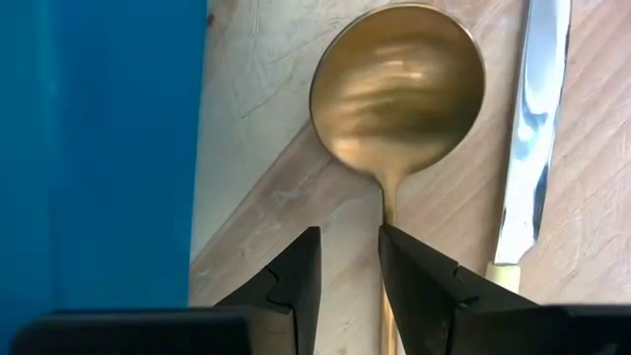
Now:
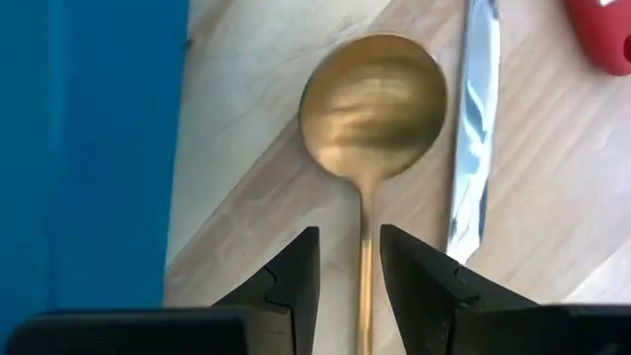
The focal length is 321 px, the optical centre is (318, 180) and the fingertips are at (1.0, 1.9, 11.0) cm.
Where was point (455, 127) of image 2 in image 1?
[511, 110]
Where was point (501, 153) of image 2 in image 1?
[565, 138]
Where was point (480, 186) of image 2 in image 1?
[536, 174]
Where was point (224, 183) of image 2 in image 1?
[249, 174]
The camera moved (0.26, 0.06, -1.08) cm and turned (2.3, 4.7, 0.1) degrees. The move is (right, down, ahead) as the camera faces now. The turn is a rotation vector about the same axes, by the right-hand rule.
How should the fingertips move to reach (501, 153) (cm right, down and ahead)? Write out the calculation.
Match in image 1: (565, 138)
Lens distortion: small
Without the rotation = (565, 138) rotated by (-2.3, -4.7, -0.1) degrees = (525, 153)
Shift in x = 525 - 501 = 24 px
Pixels from centre = 525 - 318 = 207 px
Depth = (focal length * move right - pixels from centre * move ahead) / shift = (321 * 0.26 - 207 * (-1.08)) / 24 = (83.46 - (-223.56)) / 24 = 307.02 / 24 = 12.8 cm
Right of the camera = (x - centre x) * depth / focal length = (501 - 318) * 12.8 / 321 = 7.3 cm
Down from the camera = (y - centre y) * depth / focal length = (153 - 180) * 12.8 / 321 = -1.1 cm
Offset = (right, down, depth) - fingertips = (7.3, -1.1, 12.8) - (1.0, 1.9, 11.0) = (6.3, -3.0, 1.8) cm
Would closing now pinch that exact spot? no
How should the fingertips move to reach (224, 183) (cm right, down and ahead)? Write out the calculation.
Match in image 1: (249, 174)
Lens distortion: small
Without the rotation = (249, 174) rotated by (-2.3, -4.7, -0.1) degrees = (221, 187)
Shift in y = 187 - 183 = 4 px, too small to triangulate
Depth by eye ~ 11.6 cm
Right of the camera = (x - centre x) * depth / focal length = (224 - 318) * 11.6 / 321 = -3.4 cm
Down from the camera = (y - centre y) * depth / focal length = (183 - 180) * 11.6 / 321 = 0.1 cm
Offset = (right, down, depth) - fingertips = (-3.4, 0.1, 11.6) - (1.0, 1.9, 11.0) = (-4.4, -1.8, 0.6) cm
Would closing now pinch that exact spot? maybe
